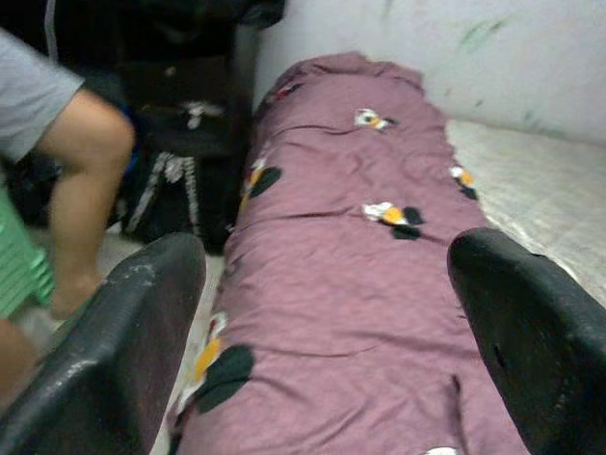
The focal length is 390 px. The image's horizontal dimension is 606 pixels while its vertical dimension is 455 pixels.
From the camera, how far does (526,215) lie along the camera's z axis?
0.907m

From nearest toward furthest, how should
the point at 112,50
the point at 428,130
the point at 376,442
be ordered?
the point at 376,442 → the point at 112,50 → the point at 428,130

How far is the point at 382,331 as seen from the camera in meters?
0.537

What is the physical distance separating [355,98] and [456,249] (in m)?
1.127

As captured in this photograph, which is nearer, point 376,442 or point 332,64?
point 376,442

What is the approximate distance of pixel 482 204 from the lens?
913 mm

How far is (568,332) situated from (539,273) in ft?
0.043

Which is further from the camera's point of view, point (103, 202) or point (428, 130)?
point (428, 130)

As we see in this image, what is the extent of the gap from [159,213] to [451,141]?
2.948 feet

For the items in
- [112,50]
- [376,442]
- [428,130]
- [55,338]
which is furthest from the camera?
[428,130]

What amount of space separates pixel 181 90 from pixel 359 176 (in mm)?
533

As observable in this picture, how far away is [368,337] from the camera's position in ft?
1.725

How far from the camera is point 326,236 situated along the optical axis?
2.293ft

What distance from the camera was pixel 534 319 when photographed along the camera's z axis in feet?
0.217

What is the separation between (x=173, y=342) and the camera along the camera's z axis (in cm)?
8.2

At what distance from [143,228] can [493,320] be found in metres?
1.167

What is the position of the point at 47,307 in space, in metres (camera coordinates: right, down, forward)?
(-0.625, 0.197, 0.957)

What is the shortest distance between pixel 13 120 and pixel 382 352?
2.395 ft

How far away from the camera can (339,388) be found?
1.509 ft

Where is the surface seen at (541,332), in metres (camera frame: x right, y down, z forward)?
(0.039, 0.017, 0.064)

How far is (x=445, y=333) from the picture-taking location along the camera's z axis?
1.822 feet

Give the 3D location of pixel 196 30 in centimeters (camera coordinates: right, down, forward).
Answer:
(-24.9, -45.8, 90.6)

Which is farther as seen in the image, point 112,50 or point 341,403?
point 112,50
